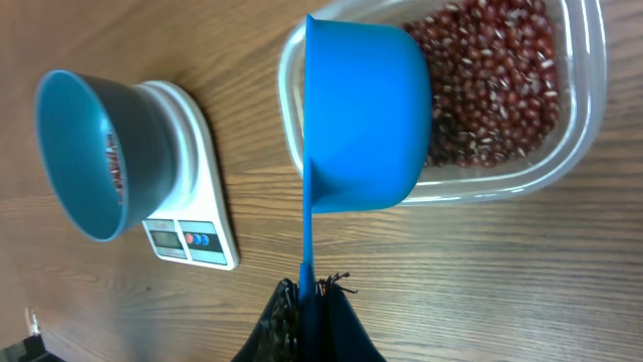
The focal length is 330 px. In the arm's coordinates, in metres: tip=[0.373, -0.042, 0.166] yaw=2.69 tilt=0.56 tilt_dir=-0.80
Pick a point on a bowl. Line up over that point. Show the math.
Bowl: at (105, 104)
Going straight down, the gripper lands at: (413, 203)
Gap right in the image ~ -0.253 m
Gap up in the image ~ 0.052 m
Image right, in the arm's axes = (cos(yaw), sin(yaw)) = (cos(2.69), sin(2.69)) = (-0.900, 0.436)
Image up, in the arm's axes = (-sin(yaw), cos(yaw)) = (-0.436, -0.900)
Move = gap right * image right + gap up * image up = -0.253 * (-0.900, 0.436) + 0.052 * (-0.436, -0.900) = (0.205, -0.157) m
Target = tip + move = (0.373, -0.042) + (0.205, -0.157) = (0.578, -0.199) m
Length of the move = sqrt(0.205**2 + (-0.157)**2) = 0.258 m
Already lined up (within 0.02 m)? 0.258 >= 0.02, so no
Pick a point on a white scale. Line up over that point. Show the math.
White scale: at (188, 231)
Going straight down, the gripper lands at: (413, 203)
Gap right in the image ~ -0.274 m
Gap up in the image ~ -0.097 m
Image right, in the arm's axes = (cos(yaw), sin(yaw)) = (cos(2.69), sin(2.69)) = (-0.900, 0.436)
Image up, in the arm's axes = (-sin(yaw), cos(yaw)) = (-0.436, -0.900)
Move = gap right * image right + gap up * image up = -0.274 * (-0.900, 0.436) + (-0.097) * (-0.436, -0.900) = (0.289, -0.032) m
Target = tip + move = (0.373, -0.042) + (0.289, -0.032) = (0.662, -0.074) m
Length of the move = sqrt(0.289**2 + (-0.032)**2) = 0.291 m
Already lined up (within 0.02 m)? 0.291 >= 0.02, so no
